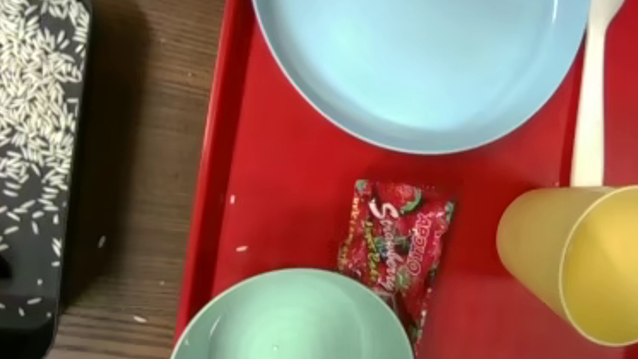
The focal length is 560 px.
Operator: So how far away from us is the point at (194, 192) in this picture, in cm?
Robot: 29.8
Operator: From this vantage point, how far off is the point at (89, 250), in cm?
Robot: 29.3
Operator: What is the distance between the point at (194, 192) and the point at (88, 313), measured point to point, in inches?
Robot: 3.2
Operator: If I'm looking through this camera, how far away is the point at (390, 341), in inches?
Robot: 11.1
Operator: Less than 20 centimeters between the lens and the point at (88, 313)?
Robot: No
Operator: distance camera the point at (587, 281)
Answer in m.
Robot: 0.300
